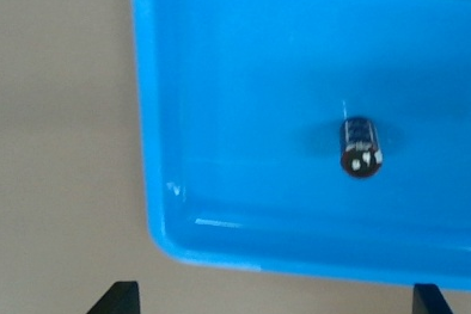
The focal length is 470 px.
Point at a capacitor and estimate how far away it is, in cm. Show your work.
Location: (361, 152)
Endpoints: (341, 148), (378, 146)
Apparent size = √((378 − 341)² + (148 − 146)²) = 37 px
True size ≈ 2.6 cm
Distance = focal length × true size / apparent size = 470 × 2.6 / 37 = 33.0 cm
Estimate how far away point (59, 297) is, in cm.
46.5
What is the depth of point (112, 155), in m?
0.391
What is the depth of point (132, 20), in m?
0.341
